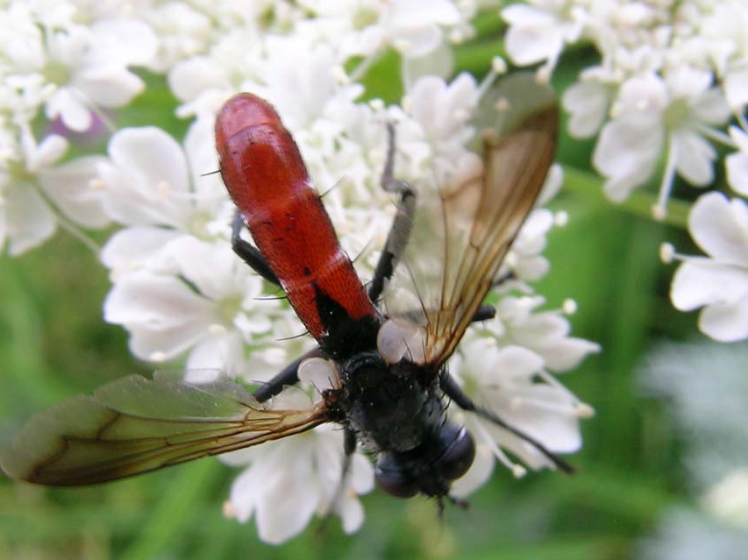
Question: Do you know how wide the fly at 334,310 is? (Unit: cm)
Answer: 1.4 centimeters

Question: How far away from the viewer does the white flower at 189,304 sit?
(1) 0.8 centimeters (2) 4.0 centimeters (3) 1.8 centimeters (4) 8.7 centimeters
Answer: (2) 4.0 centimeters

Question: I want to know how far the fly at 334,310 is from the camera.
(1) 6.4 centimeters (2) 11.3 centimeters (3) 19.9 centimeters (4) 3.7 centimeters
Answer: (4) 3.7 centimeters

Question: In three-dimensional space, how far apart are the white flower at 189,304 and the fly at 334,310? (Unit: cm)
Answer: 0.5 centimeters

